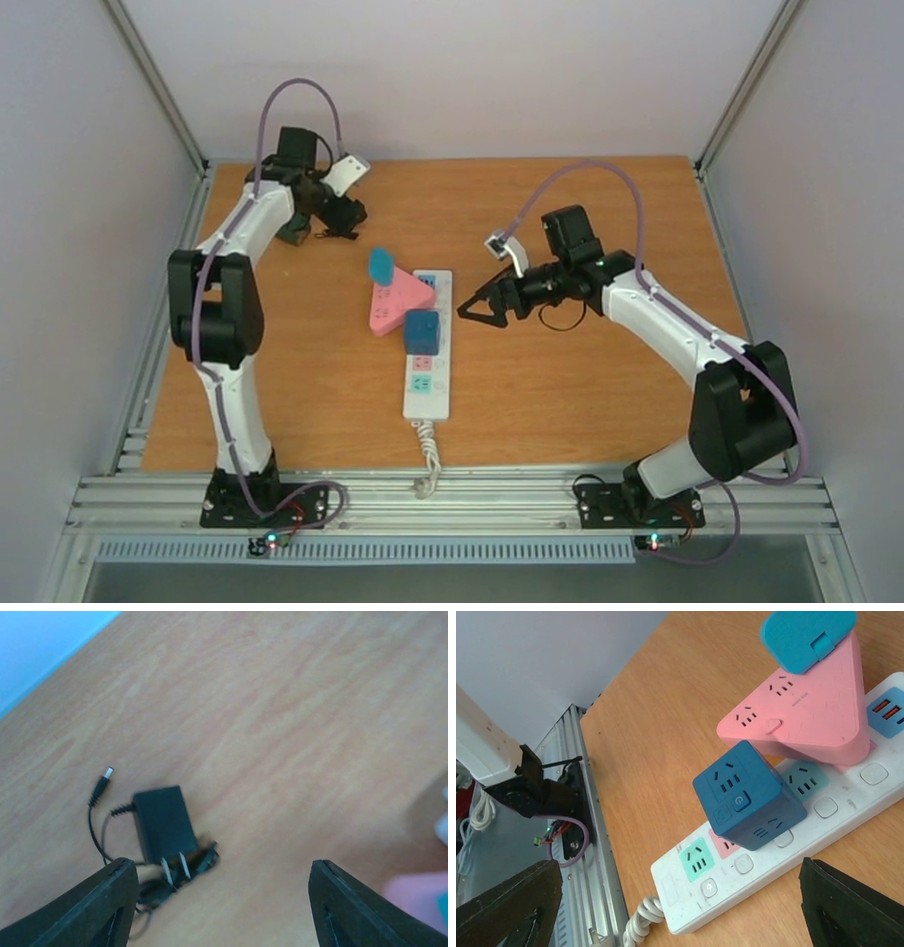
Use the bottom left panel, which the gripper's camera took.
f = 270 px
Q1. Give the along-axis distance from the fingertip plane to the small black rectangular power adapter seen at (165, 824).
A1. Around 82 mm.

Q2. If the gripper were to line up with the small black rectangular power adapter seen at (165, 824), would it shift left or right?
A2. Left.

